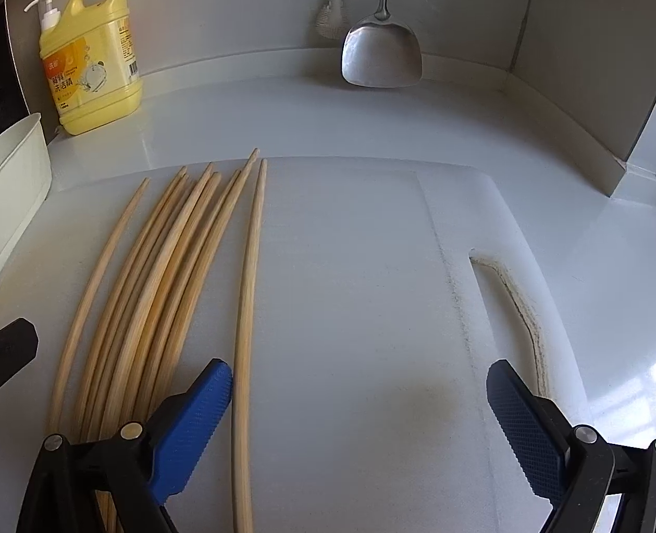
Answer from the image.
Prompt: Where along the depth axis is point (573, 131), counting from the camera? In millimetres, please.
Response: ~266 mm

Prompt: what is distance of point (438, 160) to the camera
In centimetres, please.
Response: ~23.5 cm

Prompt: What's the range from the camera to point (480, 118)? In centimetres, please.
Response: ~30.4 cm

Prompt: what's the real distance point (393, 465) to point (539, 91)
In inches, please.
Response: ~18.3 in

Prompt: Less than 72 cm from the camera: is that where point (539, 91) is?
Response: yes

